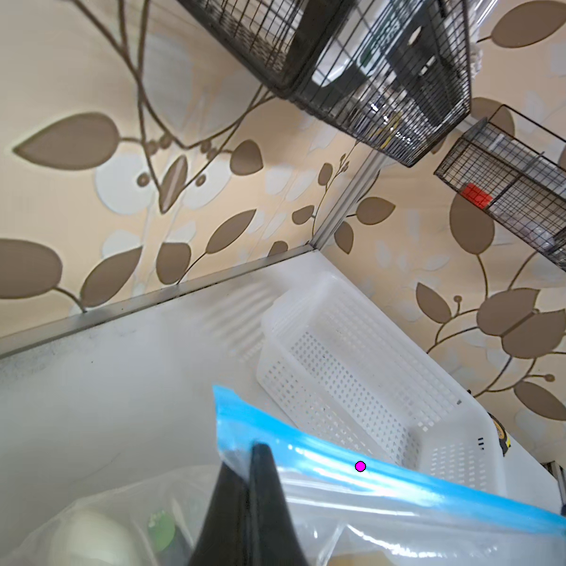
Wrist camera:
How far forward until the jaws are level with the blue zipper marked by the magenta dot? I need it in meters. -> Approximately 0.014 m
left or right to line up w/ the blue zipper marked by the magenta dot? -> Right
